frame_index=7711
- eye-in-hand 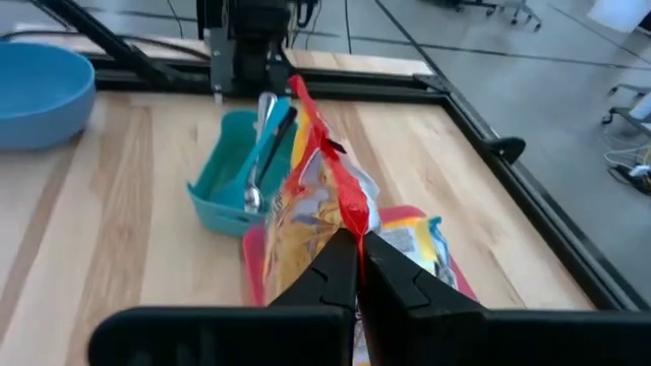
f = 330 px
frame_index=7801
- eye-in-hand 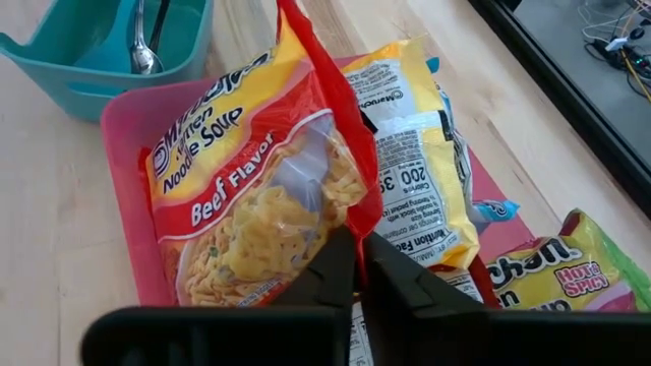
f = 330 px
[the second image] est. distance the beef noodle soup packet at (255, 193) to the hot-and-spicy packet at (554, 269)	13.1 cm
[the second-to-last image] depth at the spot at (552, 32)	457.7 cm
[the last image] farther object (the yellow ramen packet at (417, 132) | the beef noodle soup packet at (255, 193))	the yellow ramen packet
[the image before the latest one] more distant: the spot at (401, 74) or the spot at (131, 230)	the spot at (401, 74)
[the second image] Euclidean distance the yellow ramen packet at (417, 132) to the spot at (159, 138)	14.4 cm
